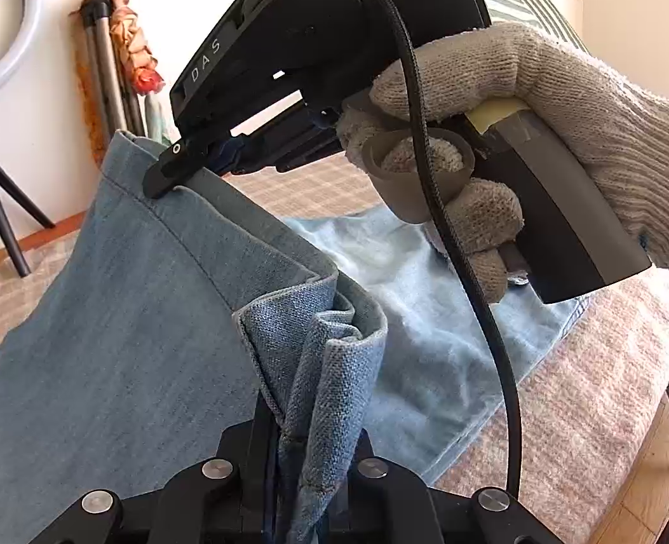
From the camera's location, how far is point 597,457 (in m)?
0.188

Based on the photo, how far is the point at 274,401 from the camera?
90 mm

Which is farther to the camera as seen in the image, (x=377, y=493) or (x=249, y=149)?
(x=249, y=149)

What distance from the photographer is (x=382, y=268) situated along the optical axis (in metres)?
0.308

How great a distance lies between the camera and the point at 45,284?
33.5cm

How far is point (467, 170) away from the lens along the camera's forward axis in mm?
96

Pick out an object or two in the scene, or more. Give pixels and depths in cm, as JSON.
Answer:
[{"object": "checked beige cover", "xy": [575, 416], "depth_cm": 21.5}]

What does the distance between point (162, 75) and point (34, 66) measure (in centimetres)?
19.4

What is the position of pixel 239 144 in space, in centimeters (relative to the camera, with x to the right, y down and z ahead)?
(-4.7, -6.5, 18.7)

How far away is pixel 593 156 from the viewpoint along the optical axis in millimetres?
81

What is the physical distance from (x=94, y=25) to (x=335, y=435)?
1.738 feet

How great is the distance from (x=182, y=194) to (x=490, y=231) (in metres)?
0.132

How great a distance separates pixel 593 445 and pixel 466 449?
0.094 m

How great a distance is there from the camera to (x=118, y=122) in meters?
0.411

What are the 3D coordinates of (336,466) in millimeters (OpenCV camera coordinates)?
(1, 40, 74)

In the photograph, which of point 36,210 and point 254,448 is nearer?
point 254,448

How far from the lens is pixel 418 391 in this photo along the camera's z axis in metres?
0.227
